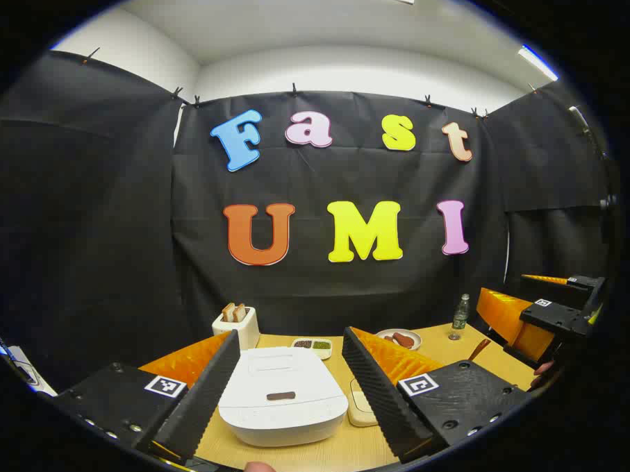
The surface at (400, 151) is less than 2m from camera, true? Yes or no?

Yes

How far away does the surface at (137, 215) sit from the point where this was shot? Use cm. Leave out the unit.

66.3

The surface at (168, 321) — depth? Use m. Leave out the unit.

0.742

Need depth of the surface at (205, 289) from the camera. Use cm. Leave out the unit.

90.3

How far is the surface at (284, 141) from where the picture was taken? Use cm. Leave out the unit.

95.5

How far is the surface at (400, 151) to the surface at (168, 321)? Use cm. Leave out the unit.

139.8

